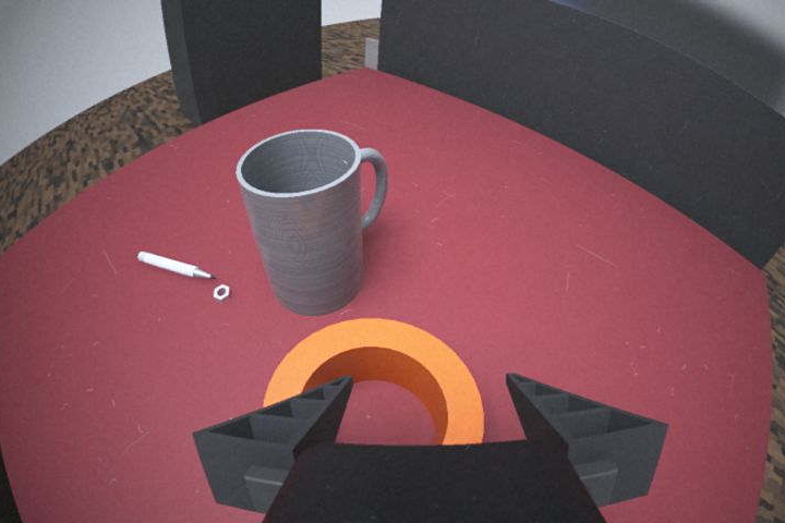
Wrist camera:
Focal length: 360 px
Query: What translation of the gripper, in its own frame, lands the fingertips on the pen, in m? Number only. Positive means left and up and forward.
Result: [0.219, 0.038, 0.111]
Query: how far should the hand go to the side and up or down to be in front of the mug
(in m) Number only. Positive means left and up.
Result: [0.064, 0.069]
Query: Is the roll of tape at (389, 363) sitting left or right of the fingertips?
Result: left
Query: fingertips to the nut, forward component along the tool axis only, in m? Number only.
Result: 0.108
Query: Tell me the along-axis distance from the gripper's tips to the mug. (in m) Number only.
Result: 0.049
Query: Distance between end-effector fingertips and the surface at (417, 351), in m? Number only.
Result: 0.045
